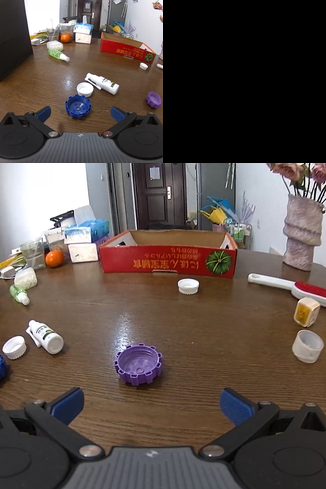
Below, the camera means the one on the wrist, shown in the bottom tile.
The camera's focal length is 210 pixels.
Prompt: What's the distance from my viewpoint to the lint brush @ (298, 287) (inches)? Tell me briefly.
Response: Looking through the camera, the lint brush @ (298, 287) is about 14 inches away.

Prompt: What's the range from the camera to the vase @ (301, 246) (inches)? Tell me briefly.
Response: Along the camera's viewing axis, the vase @ (301, 246) is 19 inches out.

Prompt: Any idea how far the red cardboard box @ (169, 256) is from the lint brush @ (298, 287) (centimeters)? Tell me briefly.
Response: The red cardboard box @ (169, 256) and the lint brush @ (298, 287) are 30 centimeters apart.

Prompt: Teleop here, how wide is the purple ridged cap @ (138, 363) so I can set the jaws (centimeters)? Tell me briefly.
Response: Side to side, the width of the purple ridged cap @ (138, 363) is about 5 centimeters.

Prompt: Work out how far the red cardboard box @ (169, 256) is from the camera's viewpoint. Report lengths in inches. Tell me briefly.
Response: The red cardboard box @ (169, 256) sits 18 inches from the camera.

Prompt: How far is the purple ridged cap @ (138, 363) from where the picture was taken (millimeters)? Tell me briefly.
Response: The purple ridged cap @ (138, 363) appears at a camera distance of 244 millimeters.

